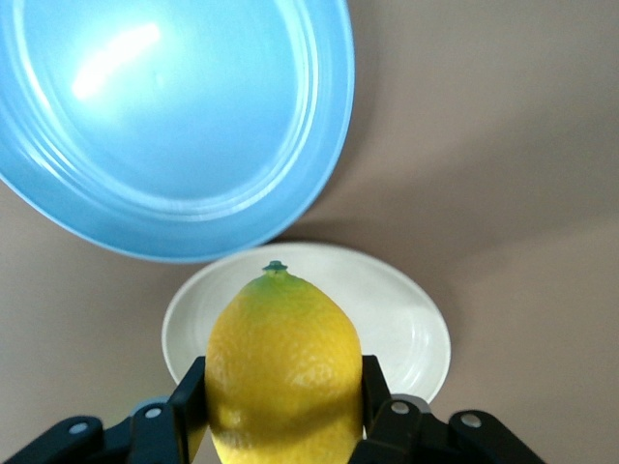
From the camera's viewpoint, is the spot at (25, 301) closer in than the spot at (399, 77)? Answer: No
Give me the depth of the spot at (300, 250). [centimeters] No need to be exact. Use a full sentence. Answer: Measured from the camera, the spot at (300, 250) is 22 cm away.
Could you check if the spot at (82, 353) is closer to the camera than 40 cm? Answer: Yes
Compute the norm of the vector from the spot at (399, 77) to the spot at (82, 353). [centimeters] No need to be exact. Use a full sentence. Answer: The distance from the spot at (399, 77) to the spot at (82, 353) is 32 cm.
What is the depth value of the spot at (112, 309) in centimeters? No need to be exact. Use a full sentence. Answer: The z-distance from the camera to the spot at (112, 309) is 28 cm.
